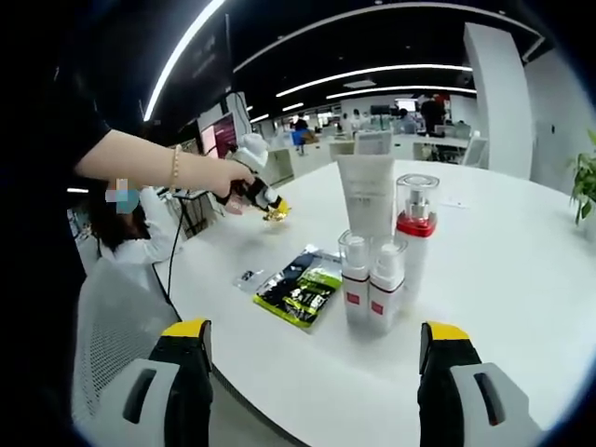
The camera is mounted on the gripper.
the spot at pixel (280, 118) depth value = 4833 millimetres
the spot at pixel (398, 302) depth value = 177 millimetres
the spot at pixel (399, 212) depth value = 171 millimetres
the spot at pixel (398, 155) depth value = 2069 millimetres
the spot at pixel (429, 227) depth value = 153 millimetres
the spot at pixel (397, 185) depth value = 163 millimetres
